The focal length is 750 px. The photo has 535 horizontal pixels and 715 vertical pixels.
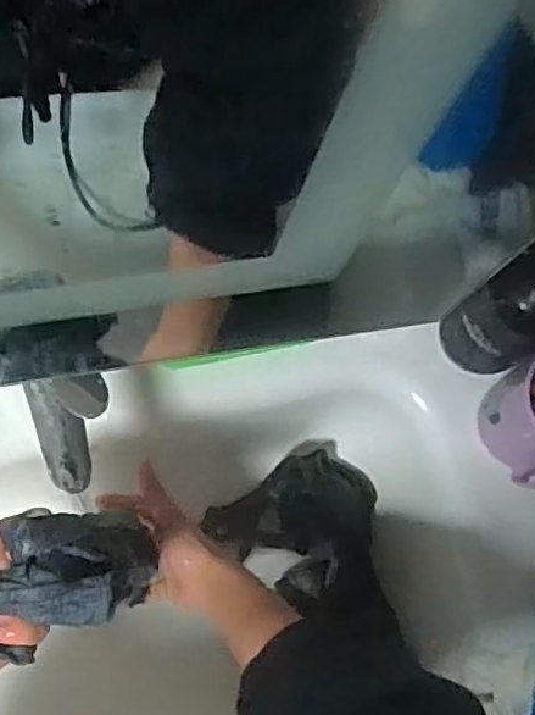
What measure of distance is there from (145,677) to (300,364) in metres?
0.308

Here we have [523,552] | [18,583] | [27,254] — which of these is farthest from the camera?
[27,254]

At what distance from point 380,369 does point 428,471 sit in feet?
0.308

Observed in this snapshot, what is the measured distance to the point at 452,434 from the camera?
0.639m

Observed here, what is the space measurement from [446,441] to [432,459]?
19mm

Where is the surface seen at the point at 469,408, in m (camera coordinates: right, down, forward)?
(0.163, 0.044, 0.641)

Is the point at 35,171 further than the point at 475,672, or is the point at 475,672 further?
the point at 35,171

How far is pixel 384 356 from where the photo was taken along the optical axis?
64.7 centimetres

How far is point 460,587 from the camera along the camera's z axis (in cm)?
61.6

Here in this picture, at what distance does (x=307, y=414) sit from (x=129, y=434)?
0.621 ft

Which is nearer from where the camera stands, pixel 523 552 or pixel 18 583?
pixel 18 583

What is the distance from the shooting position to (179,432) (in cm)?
63.0

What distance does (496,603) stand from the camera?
600mm

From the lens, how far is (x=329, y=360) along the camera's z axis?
0.645m

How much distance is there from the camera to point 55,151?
0.653 meters

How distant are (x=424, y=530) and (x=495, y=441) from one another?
9.2 centimetres

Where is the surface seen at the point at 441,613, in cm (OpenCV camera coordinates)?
(14.5, 21.3, 62.1)

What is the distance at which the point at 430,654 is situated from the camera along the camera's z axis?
2.028ft

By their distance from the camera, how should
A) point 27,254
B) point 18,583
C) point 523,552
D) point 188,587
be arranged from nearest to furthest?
1. point 18,583
2. point 188,587
3. point 523,552
4. point 27,254

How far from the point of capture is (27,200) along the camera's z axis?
65.9 centimetres

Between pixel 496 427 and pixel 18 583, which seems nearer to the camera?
pixel 18 583

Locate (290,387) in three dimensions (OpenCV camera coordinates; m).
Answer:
(0.019, 0.027, 0.651)

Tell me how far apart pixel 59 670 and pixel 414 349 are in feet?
1.367
